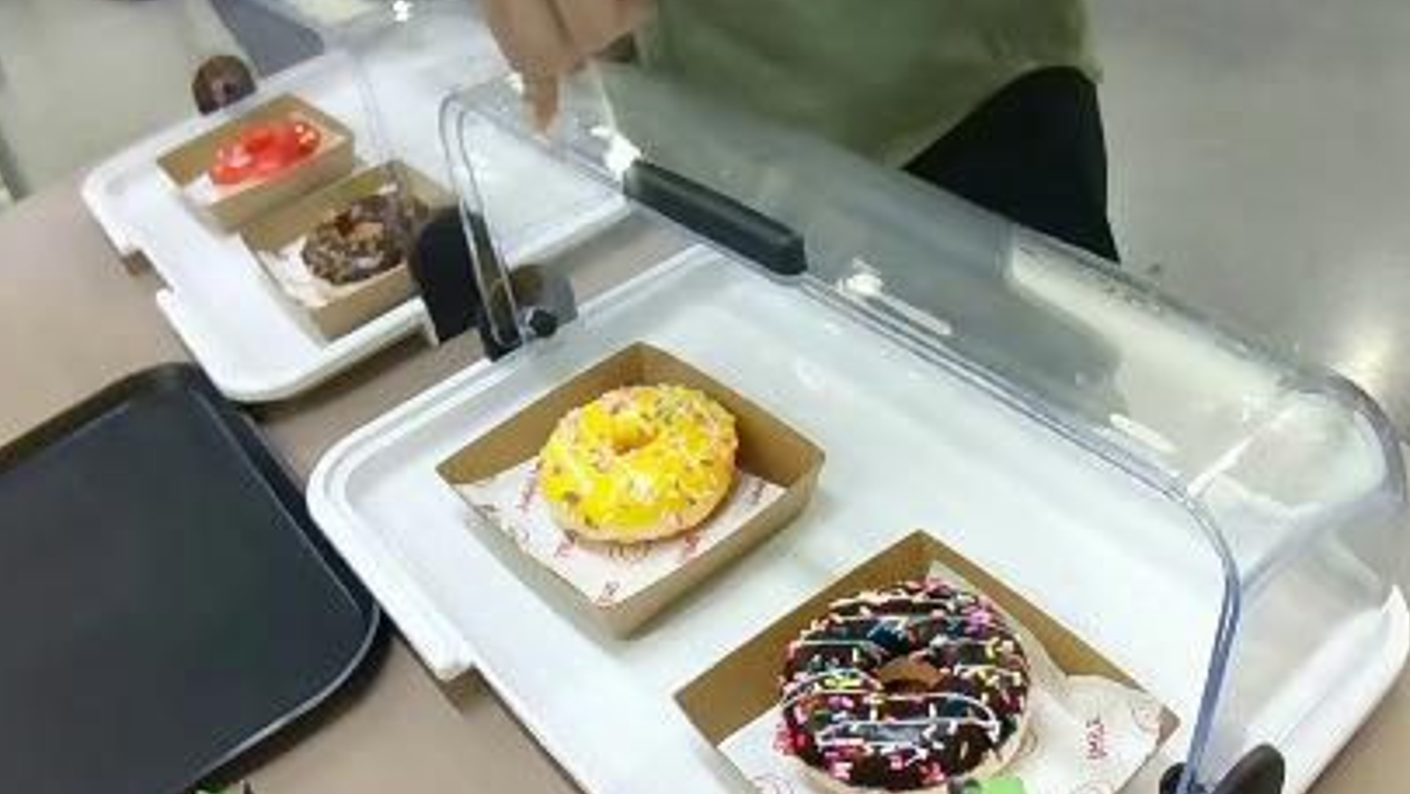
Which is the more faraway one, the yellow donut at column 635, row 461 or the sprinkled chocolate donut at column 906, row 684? The yellow donut
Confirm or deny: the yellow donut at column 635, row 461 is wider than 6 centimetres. Yes
